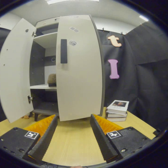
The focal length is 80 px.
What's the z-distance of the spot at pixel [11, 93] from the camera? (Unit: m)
0.238
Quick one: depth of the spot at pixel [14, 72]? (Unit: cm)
26.8
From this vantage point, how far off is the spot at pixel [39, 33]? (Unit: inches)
17.4
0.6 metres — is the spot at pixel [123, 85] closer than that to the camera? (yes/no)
No
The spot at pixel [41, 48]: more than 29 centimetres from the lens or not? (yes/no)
Yes
